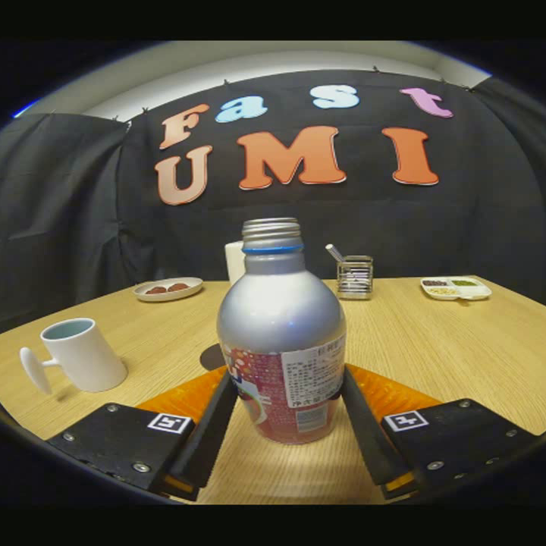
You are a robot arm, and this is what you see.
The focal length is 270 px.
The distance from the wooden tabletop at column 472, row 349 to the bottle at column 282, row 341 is 0.226 m.
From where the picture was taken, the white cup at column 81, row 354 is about 0.154 m away.
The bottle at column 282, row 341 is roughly 0.053 m across.
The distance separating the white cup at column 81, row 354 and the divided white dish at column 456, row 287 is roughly 0.538 m.
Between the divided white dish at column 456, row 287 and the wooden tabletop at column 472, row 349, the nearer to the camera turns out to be the wooden tabletop.
